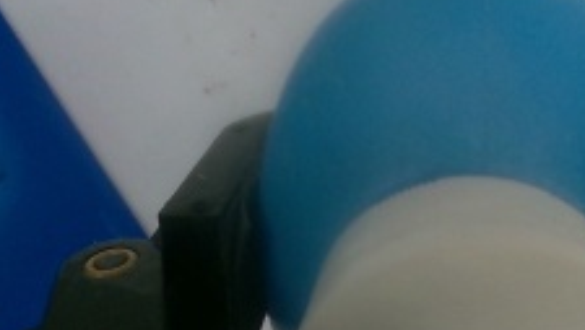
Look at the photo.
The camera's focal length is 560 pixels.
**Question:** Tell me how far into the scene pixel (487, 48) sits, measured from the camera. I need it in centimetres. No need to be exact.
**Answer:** It's roughly 7 cm from the lens.

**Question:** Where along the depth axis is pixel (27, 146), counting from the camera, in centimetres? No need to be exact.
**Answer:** The depth is 23 cm.

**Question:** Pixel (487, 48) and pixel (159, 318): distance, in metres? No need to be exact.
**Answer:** Roughly 0.05 m.

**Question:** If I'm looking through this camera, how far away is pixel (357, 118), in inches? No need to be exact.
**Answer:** Looks like 3 in.

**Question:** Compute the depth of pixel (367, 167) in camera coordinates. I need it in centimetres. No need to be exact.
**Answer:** Roughly 8 cm from the viewpoint.

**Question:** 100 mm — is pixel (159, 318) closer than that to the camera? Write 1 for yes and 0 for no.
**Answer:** 1

